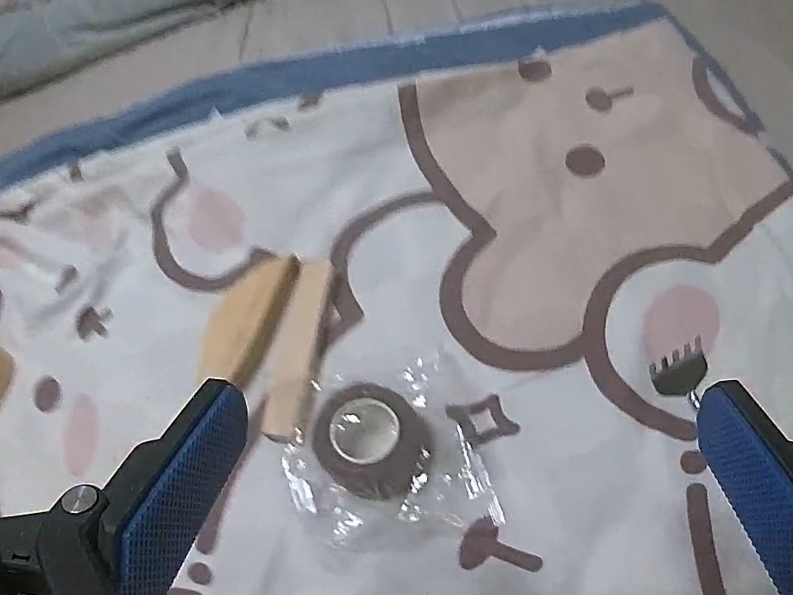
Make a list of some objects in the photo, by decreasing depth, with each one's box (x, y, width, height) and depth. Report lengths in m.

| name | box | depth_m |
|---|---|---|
| wooden block | [198, 255, 101, 134] | 0.251 |
| wooden block | [262, 261, 73, 180] | 0.246 |
| fork | [649, 337, 59, 67] | 0.233 |
| brown tape roll | [312, 383, 120, 117] | 0.204 |

